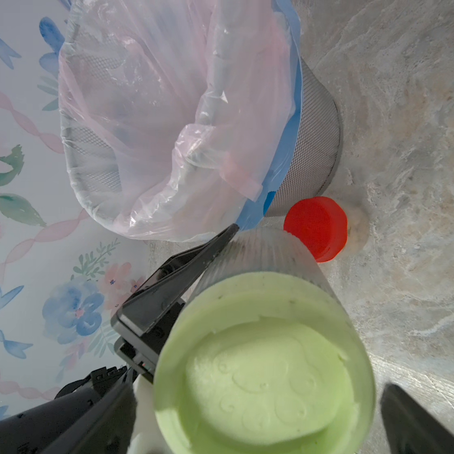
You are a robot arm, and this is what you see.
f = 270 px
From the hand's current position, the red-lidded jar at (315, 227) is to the right.
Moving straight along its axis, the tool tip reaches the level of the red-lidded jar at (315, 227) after 21 centimeters.
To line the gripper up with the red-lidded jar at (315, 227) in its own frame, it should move 6 centimeters to the right and 3 centimeters down.
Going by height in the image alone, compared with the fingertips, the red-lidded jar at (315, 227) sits higher.
